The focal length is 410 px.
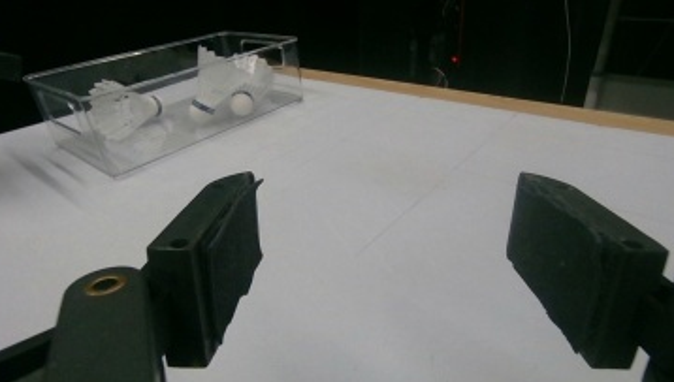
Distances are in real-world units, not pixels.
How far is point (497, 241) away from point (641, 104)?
4.968ft

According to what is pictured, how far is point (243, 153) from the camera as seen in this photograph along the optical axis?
402 millimetres

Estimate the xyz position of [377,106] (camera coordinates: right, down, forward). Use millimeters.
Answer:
(48, -101, 486)

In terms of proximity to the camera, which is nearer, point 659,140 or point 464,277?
point 464,277

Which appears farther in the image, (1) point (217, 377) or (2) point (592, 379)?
(1) point (217, 377)

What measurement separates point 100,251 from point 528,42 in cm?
169.1

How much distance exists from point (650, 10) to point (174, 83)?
154.7cm

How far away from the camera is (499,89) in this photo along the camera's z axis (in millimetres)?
1737

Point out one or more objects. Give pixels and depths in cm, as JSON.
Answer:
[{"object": "box", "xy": [168, 87], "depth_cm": 38.5}]

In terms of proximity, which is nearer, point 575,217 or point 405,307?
point 575,217

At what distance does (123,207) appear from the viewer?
0.333m

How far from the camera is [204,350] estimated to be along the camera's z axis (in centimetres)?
7.4

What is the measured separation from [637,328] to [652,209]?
0.249 m

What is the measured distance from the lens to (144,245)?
286 millimetres

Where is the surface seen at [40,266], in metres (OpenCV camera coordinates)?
(-0.197, 0.050, 0.277)

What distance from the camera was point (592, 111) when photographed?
44.9 cm

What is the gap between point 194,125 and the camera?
42.2cm

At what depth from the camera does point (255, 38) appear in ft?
1.770
